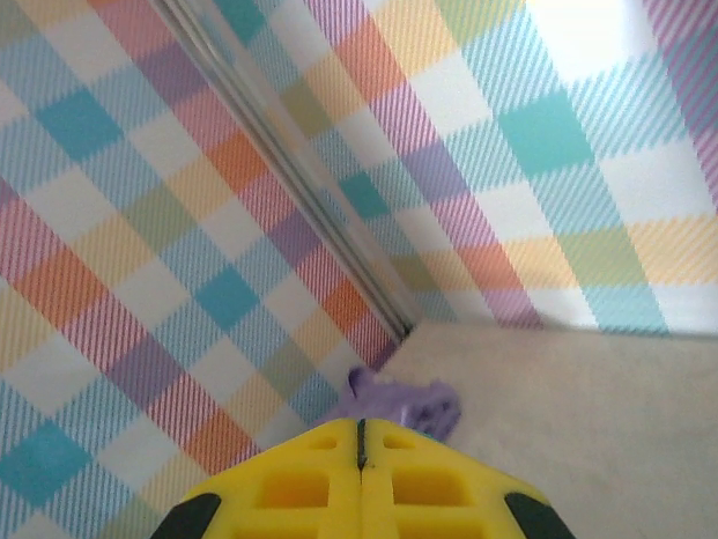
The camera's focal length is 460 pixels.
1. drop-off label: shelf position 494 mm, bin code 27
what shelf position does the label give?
494 mm
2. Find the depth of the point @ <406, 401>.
670 mm
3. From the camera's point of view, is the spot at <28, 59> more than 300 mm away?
Yes
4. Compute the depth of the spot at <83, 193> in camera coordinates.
670 mm
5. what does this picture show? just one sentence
it shows a yellow gripper in front of a purple object in a corner with multicolored checked sides.
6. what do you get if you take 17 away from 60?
taking 17 away from 60 leaves 43.
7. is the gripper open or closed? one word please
closed
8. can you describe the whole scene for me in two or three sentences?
a yellow gripper is pointing toward a corner where two surfaces with a colorful checked pattern meet a plain pale surface. a purple object with an uneven shape sits near the corner, partly hidden behind the gripper's fingers.
